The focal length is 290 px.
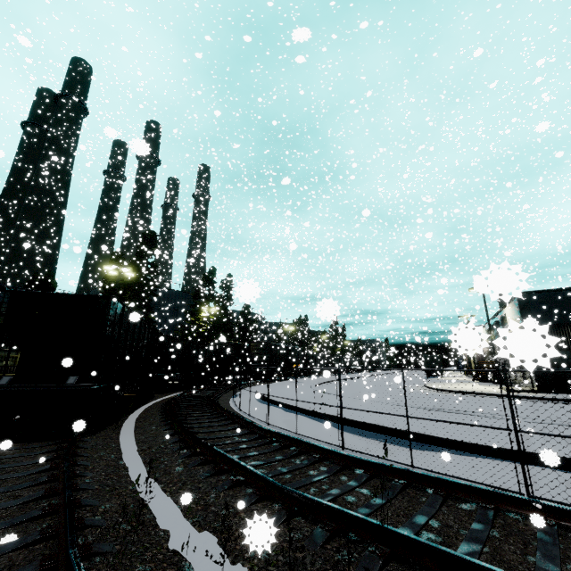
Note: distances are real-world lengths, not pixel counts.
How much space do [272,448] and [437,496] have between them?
3933mm

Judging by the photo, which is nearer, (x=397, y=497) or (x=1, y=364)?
(x=397, y=497)

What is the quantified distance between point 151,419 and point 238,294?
489 inches

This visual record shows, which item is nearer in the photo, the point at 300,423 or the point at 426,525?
the point at 426,525

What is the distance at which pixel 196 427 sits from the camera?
9.78 metres

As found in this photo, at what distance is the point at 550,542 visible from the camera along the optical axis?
3430mm

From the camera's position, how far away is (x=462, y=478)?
18.2 feet

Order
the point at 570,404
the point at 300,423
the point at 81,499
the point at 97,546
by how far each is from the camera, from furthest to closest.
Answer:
the point at 570,404 > the point at 300,423 > the point at 81,499 > the point at 97,546

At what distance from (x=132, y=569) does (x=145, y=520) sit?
121 cm

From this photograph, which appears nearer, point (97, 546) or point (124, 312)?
point (97, 546)

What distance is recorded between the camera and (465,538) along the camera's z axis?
3508mm

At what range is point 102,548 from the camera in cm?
327

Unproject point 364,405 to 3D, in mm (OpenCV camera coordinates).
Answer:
(4140, 6292, 14969)

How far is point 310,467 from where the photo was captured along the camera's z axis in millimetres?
6008

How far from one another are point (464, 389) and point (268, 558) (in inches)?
1103

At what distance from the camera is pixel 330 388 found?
29547 mm

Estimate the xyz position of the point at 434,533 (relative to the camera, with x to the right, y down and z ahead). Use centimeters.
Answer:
(193, 319, 368)

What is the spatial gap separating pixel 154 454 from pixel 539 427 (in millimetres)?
12085

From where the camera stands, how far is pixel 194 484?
17.1 feet

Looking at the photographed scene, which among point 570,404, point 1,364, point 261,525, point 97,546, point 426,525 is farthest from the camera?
point 1,364

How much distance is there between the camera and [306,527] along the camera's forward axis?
377 centimetres

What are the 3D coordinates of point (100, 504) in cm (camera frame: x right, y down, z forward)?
(-286, 338, 441)

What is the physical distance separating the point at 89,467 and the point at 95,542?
331 centimetres
